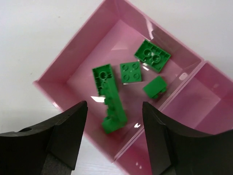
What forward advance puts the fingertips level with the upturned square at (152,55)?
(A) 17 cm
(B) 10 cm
(B)
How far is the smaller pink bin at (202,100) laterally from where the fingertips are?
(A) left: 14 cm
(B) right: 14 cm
(B)
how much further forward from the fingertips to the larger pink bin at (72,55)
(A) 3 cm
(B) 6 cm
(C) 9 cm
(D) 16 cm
(C)
